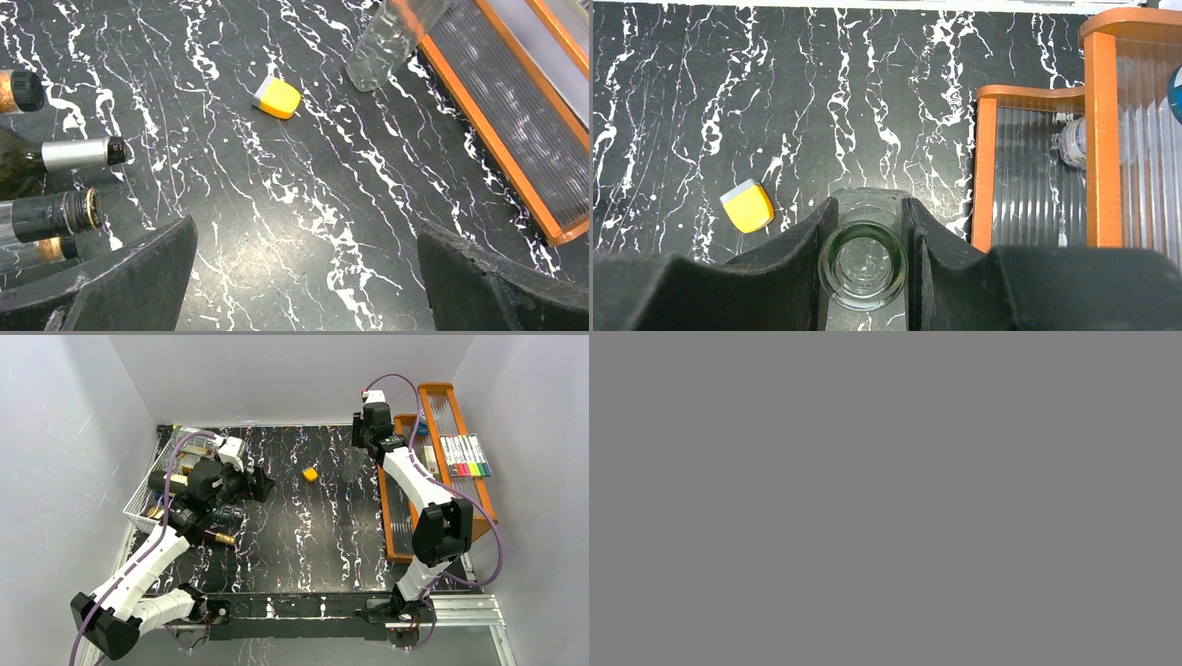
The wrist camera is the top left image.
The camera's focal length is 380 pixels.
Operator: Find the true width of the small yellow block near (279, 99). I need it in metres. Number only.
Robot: 0.054
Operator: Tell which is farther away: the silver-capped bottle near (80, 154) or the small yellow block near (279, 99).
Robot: small yellow block
